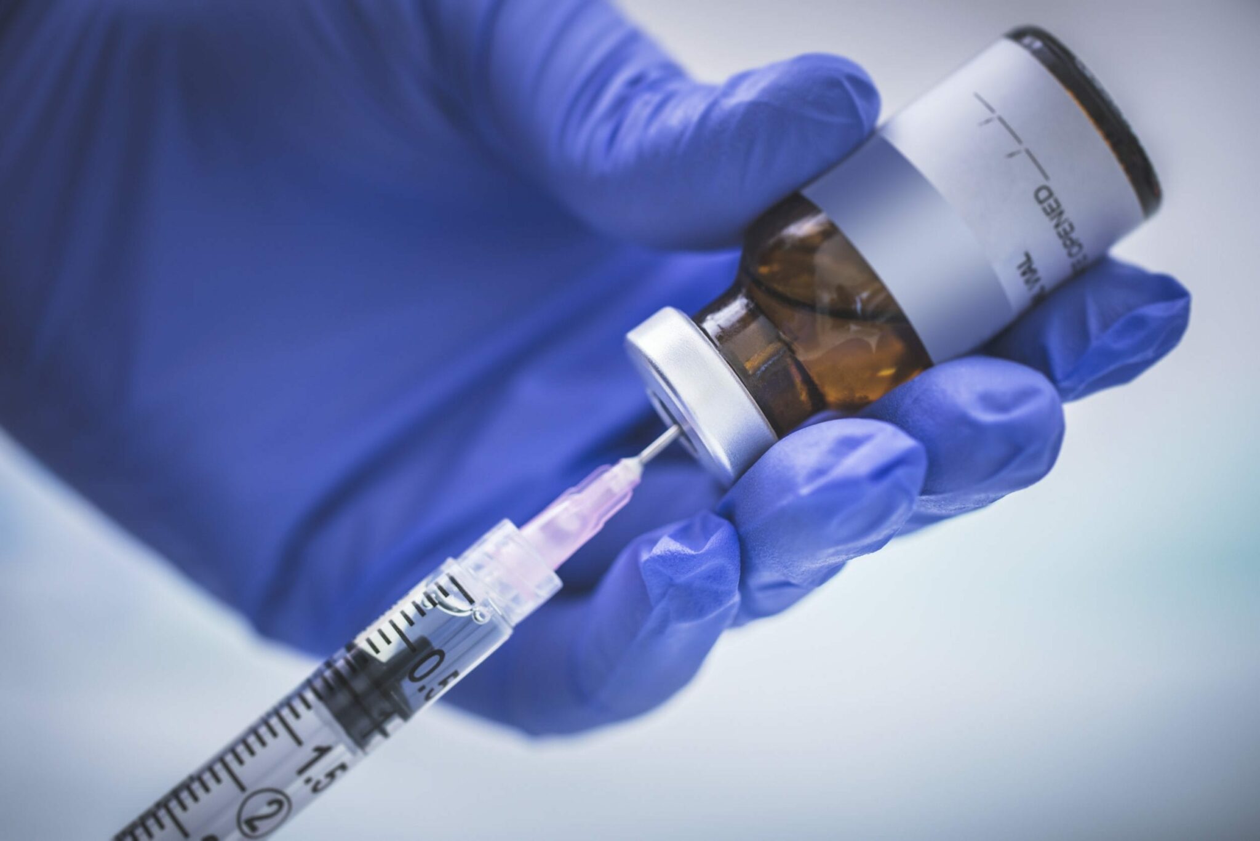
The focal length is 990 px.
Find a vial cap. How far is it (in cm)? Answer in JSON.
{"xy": [699, 393], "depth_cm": 10.5}
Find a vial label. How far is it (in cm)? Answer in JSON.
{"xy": [982, 198], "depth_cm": 10.4}
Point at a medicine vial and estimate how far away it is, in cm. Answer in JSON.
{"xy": [902, 253], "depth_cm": 10.4}
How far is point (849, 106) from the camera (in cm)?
11.0
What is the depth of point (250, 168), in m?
0.144
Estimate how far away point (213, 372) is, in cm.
14.8
